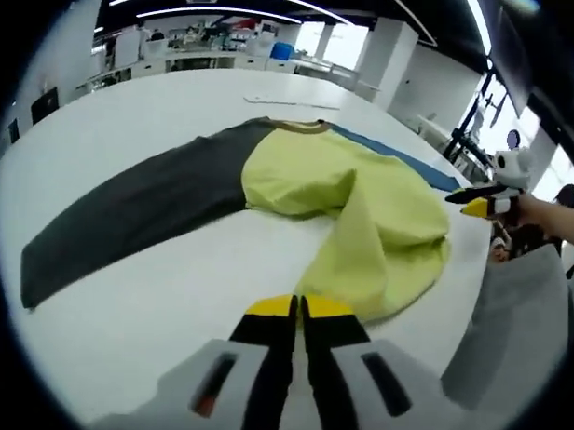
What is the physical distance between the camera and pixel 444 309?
0.491ft

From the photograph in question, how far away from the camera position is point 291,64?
6.351ft

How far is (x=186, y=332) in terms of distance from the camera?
4.08 inches

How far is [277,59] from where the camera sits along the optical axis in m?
1.825

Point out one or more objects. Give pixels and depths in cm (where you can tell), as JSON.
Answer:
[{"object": "white table", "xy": [129, 302]}, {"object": "dark grey sleeve", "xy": [129, 218], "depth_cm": 14.3}, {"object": "blue sleeve", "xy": [409, 162]}]

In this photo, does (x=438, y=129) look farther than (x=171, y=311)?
Yes

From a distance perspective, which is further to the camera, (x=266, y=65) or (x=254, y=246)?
(x=266, y=65)

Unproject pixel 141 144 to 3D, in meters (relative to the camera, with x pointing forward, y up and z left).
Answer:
(0.223, 0.105, 0.223)

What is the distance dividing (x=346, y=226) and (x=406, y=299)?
0.092 metres

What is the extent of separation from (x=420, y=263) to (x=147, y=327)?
0.259 m

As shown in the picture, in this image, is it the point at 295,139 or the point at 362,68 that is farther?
the point at 362,68

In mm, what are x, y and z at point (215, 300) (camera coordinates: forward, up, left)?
(125, -61, 52)

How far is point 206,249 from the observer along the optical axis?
150 millimetres

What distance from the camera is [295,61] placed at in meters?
2.023

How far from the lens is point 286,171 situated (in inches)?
9.18

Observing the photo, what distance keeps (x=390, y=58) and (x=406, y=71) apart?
49.67 inches

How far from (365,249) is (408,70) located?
5.725 metres

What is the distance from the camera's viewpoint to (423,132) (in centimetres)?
187.4
